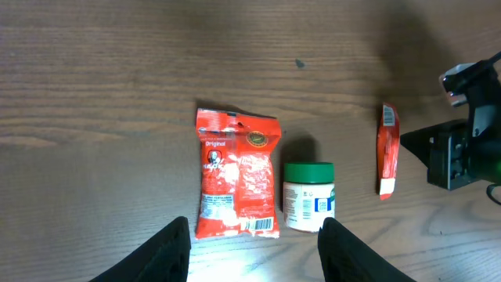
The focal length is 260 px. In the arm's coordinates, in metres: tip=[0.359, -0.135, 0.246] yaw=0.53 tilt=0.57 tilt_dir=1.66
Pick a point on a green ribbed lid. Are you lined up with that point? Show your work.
Green ribbed lid: pixel (301, 172)
Going straight down, the gripper lands at: (202, 178)
Error right in the image ≈ 0.119 m
Error up in the image ≈ 0.007 m
Image right, in the arm's axes = (cos(yaw), sin(yaw)) = (cos(0.53), sin(0.53)) = (0.863, 0.506)
Image up, in the arm's axes = (-sin(yaw), cos(yaw)) = (-0.506, 0.863)
Move = error right × image right + error up × image up = 0.119 × (0.863, 0.506) + 0.007 × (-0.506, 0.863) = (0.099, 0.066) m
New position = tip + move = (0.359, -0.135) + (0.099, 0.066) = (0.458, -0.069) m
Distance to move = √(0.099² + 0.066²) = 0.119 m
Lined up (within 0.02 m)? 0.119 ≥ 0.02, so no
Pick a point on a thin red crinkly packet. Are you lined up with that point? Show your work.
Thin red crinkly packet: pixel (239, 136)
Going straight down, the gripper lands at: (202, 178)
Error right in the image ≈ 0.045 m
Error up in the image ≈ 0.053 m
Image right, in the arm's axes = (cos(yaw), sin(yaw)) = (cos(0.53), sin(0.53)) = (0.863, 0.506)
Image up, in the arm's axes = (-sin(yaw), cos(yaw)) = (-0.506, 0.863)
Move = error right × image right + error up × image up = 0.045 × (0.863, 0.506) + 0.053 × (-0.506, 0.863) = (0.012, 0.069) m
New position = tip + move = (0.359, -0.135) + (0.012, 0.069) = (0.371, -0.066) m
Distance to move = √(0.012² + 0.069²) = 0.070 m
Lined up (within 0.02 m)? 0.070 ≥ 0.02, so no
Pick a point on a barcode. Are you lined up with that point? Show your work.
Barcode: pixel (388, 114)
Going straight down, the gripper lands at: (202, 178)
Error right in the image ≈ 0.290 m
Error up in the image ≈ 0.094 m
Image right, in the arm's axes = (cos(yaw), sin(yaw)) = (cos(0.53), sin(0.53)) = (0.863, 0.506)
Image up, in the arm's axes = (-sin(yaw), cos(yaw)) = (-0.506, 0.863)
Move = error right × image right + error up × image up = 0.290 × (0.863, 0.506) + 0.094 × (-0.506, 0.863) = (0.203, 0.228) m
New position = tip + move = (0.359, -0.135) + (0.203, 0.228) = (0.562, 0.093) m
Distance to move = √(0.203² + 0.228²) = 0.305 m
Lined up (within 0.02 m)? 0.305 ≥ 0.02, so no
